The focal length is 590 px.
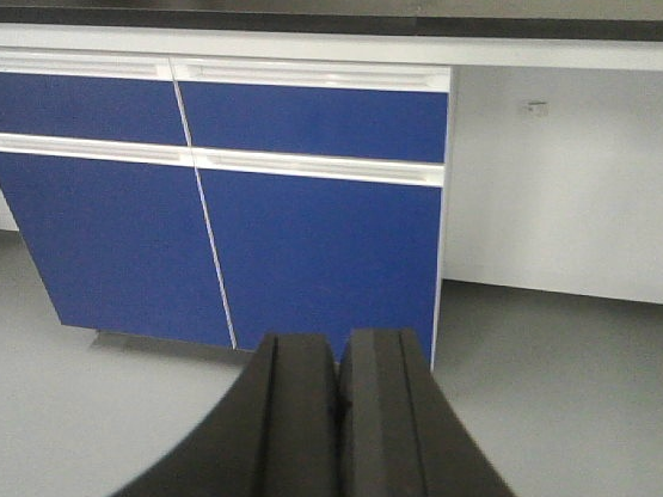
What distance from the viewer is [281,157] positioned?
871 mm

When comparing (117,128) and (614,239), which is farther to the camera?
(614,239)

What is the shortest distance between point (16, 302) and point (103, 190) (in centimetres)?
72.2

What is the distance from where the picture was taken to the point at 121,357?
4.429 feet

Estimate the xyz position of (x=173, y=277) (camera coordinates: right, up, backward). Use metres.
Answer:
(-0.293, -0.054, -1.112)

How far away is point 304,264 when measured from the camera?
100.3cm

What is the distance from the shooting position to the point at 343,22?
71.7 centimetres

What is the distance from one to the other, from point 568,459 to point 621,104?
2.130ft

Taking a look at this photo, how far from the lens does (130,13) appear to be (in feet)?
2.574

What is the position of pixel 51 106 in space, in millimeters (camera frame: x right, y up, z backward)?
(-434, 221, -921)

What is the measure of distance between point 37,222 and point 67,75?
34.2 centimetres

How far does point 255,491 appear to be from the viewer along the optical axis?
0.072 metres

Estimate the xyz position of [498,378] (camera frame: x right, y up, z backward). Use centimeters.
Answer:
(34.7, -26.8, -123.9)

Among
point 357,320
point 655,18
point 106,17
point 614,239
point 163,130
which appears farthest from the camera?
point 614,239

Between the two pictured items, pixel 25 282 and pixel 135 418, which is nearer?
pixel 135 418

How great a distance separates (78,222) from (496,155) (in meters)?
0.811

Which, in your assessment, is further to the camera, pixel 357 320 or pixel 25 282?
pixel 25 282

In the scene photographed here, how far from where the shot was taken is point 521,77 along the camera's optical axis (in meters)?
1.074

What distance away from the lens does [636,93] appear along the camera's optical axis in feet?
3.427

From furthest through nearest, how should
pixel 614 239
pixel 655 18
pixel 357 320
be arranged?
pixel 614 239 → pixel 357 320 → pixel 655 18

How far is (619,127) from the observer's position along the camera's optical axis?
1092 millimetres

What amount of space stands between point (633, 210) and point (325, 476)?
1280 millimetres

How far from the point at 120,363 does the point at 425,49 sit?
0.989 meters
